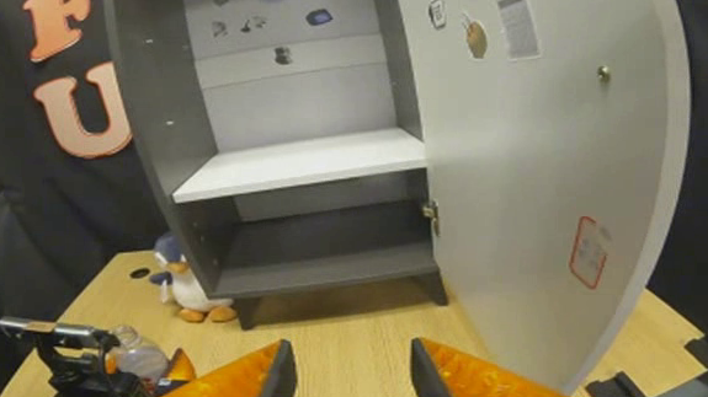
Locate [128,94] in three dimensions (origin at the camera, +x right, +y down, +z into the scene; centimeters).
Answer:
(-29.7, -16.3, 40.8)

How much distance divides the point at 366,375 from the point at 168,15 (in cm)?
79.3

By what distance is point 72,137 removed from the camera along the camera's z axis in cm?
75.5

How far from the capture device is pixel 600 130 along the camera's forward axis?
0.558 ft

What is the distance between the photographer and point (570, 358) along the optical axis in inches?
8.87

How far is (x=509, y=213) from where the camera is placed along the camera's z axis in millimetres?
322

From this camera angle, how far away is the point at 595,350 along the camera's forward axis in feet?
0.633

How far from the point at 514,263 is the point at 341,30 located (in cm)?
69.1

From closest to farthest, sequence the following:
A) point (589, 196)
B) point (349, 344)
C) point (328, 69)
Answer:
point (589, 196), point (349, 344), point (328, 69)

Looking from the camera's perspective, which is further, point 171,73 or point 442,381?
point 171,73

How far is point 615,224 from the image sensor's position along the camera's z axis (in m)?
0.171

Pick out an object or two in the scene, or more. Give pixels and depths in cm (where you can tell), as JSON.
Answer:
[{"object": "small plush toy", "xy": [186, 291], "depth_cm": 63.7}, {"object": "cabinet", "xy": [291, 113], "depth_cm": 82.0}, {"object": "bottle", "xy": [140, 353]}]

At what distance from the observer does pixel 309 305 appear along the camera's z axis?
2.229ft

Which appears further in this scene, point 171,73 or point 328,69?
point 328,69

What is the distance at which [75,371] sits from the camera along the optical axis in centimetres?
26.6

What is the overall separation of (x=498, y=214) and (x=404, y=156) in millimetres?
260

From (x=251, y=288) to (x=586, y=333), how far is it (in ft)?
1.724

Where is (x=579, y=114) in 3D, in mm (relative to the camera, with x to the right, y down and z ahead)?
(136, -59, 187)
